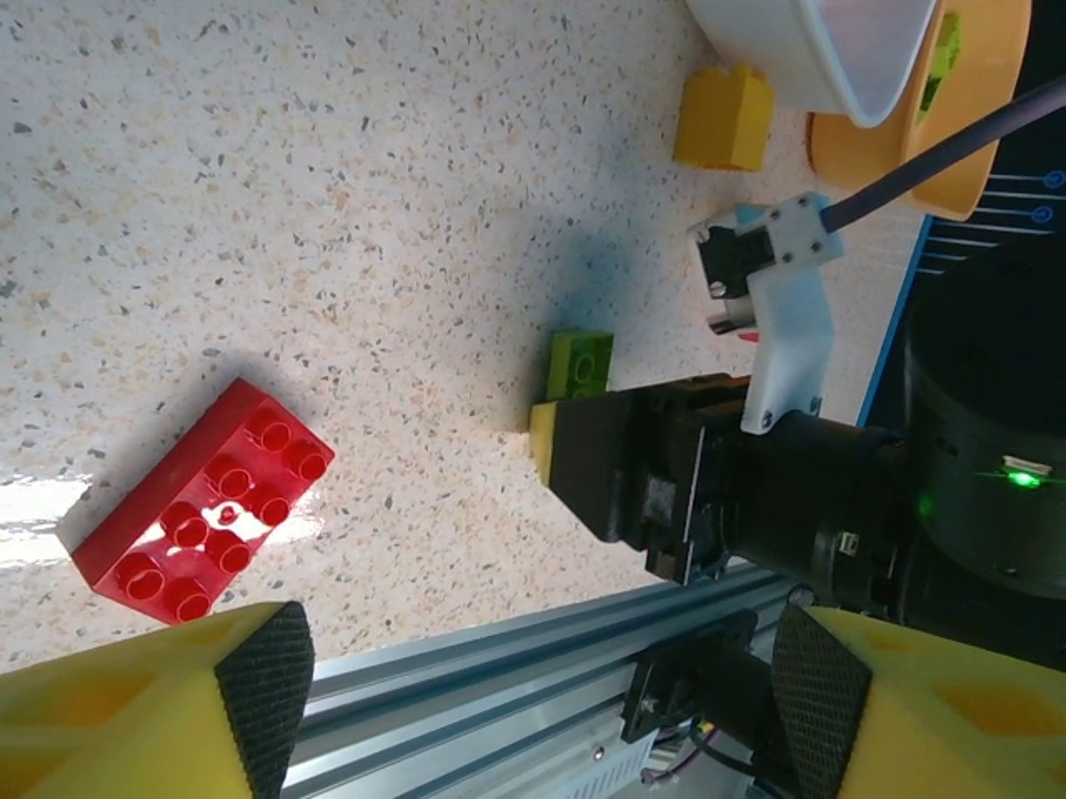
Could you tell me the width of the yellow brick at 723,119? Answer: It measures about 43 mm.
Straight-line distance, the yellow brick at 723,119 to the red brick at 205,520? Answer: Somewhere around 269 mm.
What's the camera depth reading for the red brick at 205,520? Answer: Close to 170 mm.
What depth does the camera see the yellow brick at 723,119 at? Answer: Estimated at 296 mm.
